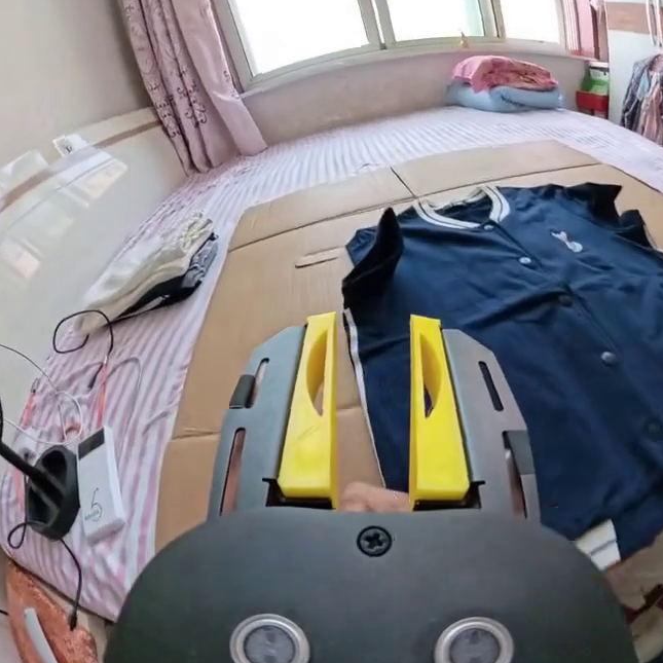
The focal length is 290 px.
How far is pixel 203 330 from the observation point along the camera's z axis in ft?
1.911

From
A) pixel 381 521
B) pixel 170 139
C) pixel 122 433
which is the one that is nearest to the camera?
pixel 381 521

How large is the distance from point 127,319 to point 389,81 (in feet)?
7.330

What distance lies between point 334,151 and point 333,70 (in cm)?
98.7

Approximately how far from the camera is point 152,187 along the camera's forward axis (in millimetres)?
1442

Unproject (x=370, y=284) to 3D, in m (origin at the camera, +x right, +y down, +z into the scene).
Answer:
(0.064, -0.078, 0.467)

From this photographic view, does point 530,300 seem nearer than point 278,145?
Yes

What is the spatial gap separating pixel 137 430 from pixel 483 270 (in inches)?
26.93

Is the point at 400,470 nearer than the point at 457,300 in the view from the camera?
Yes

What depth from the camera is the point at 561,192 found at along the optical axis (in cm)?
51.5

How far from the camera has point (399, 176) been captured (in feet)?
2.711

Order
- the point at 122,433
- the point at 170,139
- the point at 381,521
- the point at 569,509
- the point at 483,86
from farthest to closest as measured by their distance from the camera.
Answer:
the point at 170,139 > the point at 483,86 > the point at 122,433 > the point at 569,509 > the point at 381,521

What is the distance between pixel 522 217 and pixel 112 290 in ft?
3.522

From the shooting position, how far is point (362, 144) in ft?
4.230

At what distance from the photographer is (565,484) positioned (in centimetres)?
20.9

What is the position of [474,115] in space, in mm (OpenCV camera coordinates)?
(833, -1309, 1301)

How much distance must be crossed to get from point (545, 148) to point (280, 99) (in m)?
1.829

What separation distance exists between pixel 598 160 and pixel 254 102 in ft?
7.062

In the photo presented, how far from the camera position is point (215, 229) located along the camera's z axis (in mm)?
980

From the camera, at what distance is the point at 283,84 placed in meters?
1.619

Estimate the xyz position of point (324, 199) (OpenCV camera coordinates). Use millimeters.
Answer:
(-29, -409, 847)

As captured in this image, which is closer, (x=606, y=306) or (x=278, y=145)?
(x=606, y=306)

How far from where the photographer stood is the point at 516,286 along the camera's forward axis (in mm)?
388
